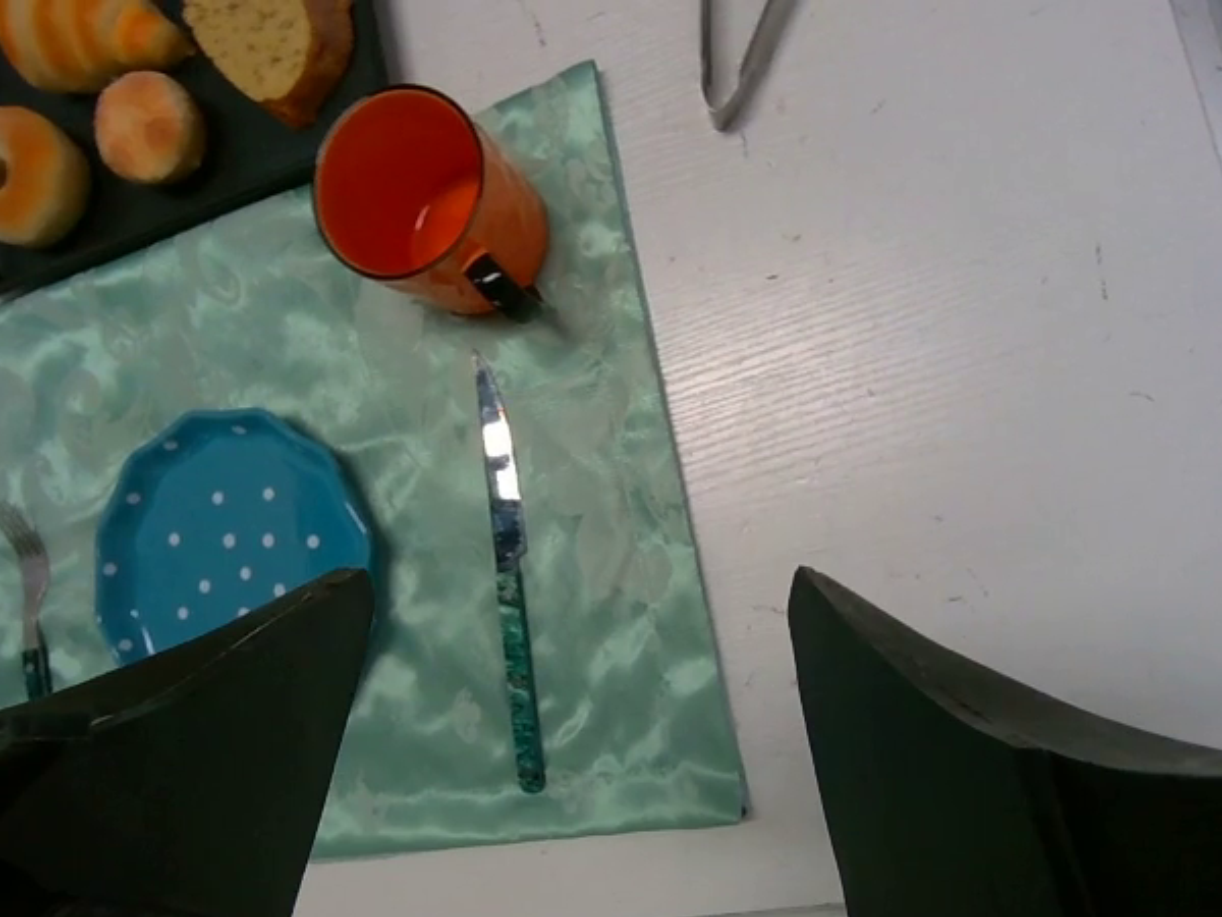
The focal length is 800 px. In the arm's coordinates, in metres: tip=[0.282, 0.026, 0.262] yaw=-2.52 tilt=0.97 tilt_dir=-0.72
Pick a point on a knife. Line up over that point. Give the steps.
Knife: at (506, 594)
Where the gripper would land: (759, 559)
Offset right in the picture: about -0.131 m
Offset up in the picture: about -0.020 m
Picture right, in the arm's axes = (cos(yaw), sin(yaw)) = (cos(-2.52), sin(-2.52)) = (-0.813, -0.582)
Picture up, in the arm's axes = (-sin(yaw), cos(yaw)) = (0.582, -0.813)
Move = offset right * picture right + offset up * picture up = -0.131 * (-0.813, -0.582) + (-0.020) * (0.582, -0.813) = (0.095, 0.093) m
Goal = tip + move = (0.282, 0.026) + (0.095, 0.093) = (0.377, 0.119) m
Distance to move = sqrt(0.095^2 + 0.093^2) = 0.133 m
Lined up before moving (within 0.02 m)? 0.133 >= 0.02, so no
